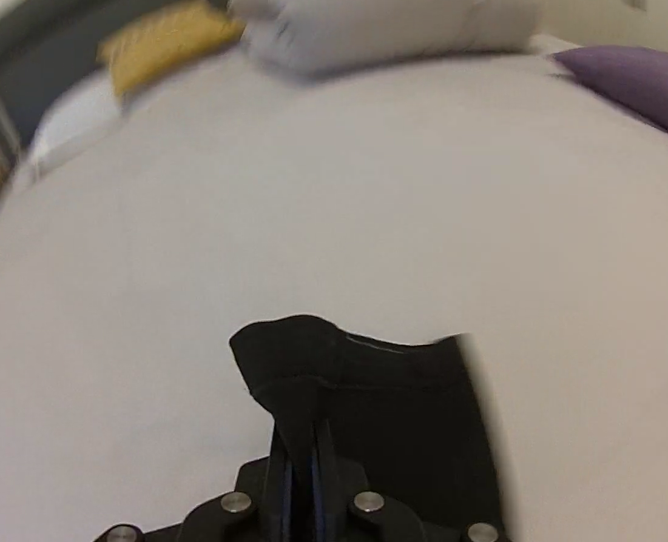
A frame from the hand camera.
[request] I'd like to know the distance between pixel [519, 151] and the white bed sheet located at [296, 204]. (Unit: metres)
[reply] 0.266 m
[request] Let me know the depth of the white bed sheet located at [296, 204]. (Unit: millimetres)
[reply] 372 mm
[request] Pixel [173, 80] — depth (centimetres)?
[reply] 94.2 cm
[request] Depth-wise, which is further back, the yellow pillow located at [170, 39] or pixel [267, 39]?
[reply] the yellow pillow located at [170, 39]
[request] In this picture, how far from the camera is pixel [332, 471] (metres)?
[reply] 0.084 m
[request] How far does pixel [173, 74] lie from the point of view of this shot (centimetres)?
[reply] 91.3 cm
